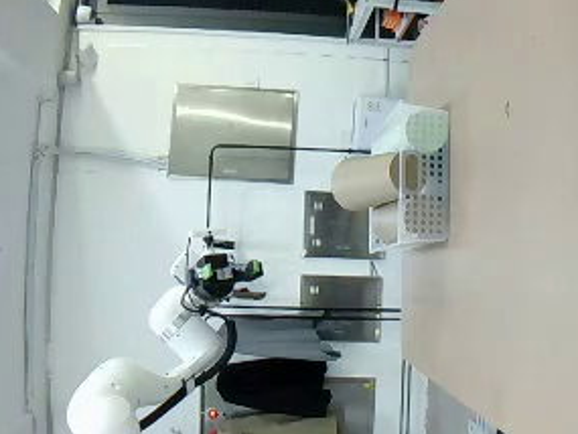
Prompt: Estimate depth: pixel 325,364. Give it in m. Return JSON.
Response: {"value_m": 4.30}

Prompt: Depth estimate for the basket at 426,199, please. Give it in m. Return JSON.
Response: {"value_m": 1.11}

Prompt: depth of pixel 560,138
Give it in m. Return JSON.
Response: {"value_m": 0.64}

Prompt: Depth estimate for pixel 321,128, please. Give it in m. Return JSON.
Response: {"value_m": 4.58}

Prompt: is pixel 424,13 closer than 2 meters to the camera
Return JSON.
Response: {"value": false}

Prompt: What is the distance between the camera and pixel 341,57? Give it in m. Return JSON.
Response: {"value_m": 4.64}

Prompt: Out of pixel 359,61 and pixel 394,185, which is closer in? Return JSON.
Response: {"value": "pixel 394,185"}

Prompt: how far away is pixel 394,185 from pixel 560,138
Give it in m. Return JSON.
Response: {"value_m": 0.51}

